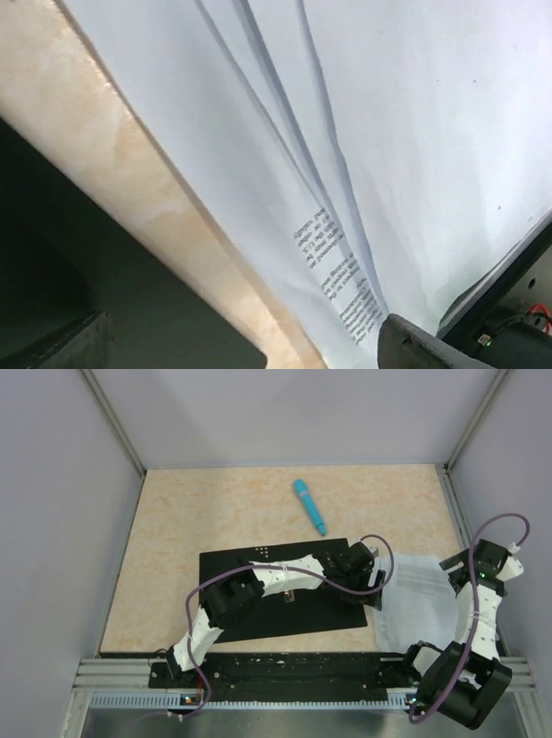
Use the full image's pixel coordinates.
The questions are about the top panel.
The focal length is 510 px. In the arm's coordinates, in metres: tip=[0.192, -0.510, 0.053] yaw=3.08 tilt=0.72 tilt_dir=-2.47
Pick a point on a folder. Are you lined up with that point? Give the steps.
Folder: at (483, 99)
Spot straight below the gripper: (188, 285)
Gap right in the image ~ 0.148 m
Gap up in the image ~ 0.054 m
Image right, in the arm's axes = (cos(yaw), sin(yaw)) = (cos(3.08), sin(3.08)) = (-0.998, 0.062)
Image up, in the arm's axes = (-sin(yaw), cos(yaw)) = (-0.062, -0.998)
Move = gap right * image right + gap up * image up = 0.148 * (-0.998, 0.062) + 0.054 * (-0.062, -0.998) = (-0.151, -0.045) m
Target = tip + move = (0.192, -0.510) + (-0.151, -0.045) = (0.041, -0.555) m
Length of the move = sqrt((-0.151)**2 + (-0.045)**2) = 0.158 m
Lined up (within 0.02 m)? 0.158 >= 0.02, so no
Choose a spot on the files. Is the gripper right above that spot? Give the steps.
Files: at (437, 122)
Spot straight below the gripper: (188, 285)
Gap right in the image ~ 0.118 m
Gap up in the image ~ 0.046 m
Image right, in the arm's axes = (cos(yaw), sin(yaw)) = (cos(3.08), sin(3.08)) = (-0.998, 0.062)
Image up, in the arm's axes = (-sin(yaw), cos(yaw)) = (-0.062, -0.998)
Move = gap right * image right + gap up * image up = 0.118 * (-0.998, 0.062) + 0.046 * (-0.062, -0.998) = (-0.121, -0.039) m
Target = tip + move = (0.192, -0.510) + (-0.121, -0.039) = (0.071, -0.549) m
Length of the move = sqrt((-0.121)**2 + (-0.039)**2) = 0.127 m
Lined up (within 0.02 m)? 0.127 >= 0.02, so no
